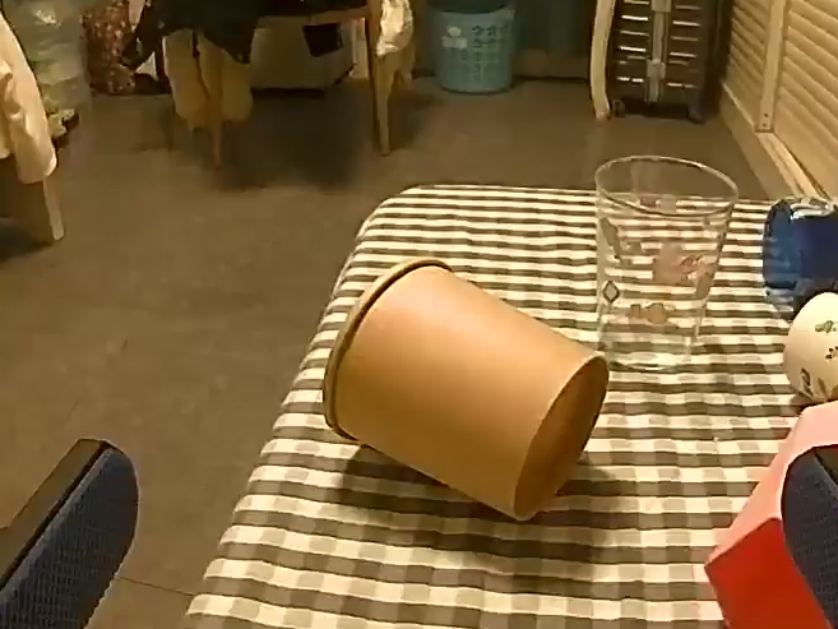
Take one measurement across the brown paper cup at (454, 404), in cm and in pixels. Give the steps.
True size ~ 7.2 cm
Endpoints: (420, 473), (505, 303)
Apparent size = sqrt((505 - 420)**2 + (473 - 303)**2) = 190 px
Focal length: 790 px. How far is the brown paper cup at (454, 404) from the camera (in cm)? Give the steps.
Distance = focal length * true size / apparent size = 790 * 7.2 / 190 = 29.9 cm
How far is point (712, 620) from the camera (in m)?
0.244
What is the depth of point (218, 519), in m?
0.917
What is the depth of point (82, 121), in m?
2.346
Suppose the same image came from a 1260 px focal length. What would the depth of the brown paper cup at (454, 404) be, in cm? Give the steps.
Distance = focal length * true size / apparent size = 1260 * 7.2 / 190 = 47.7 cm
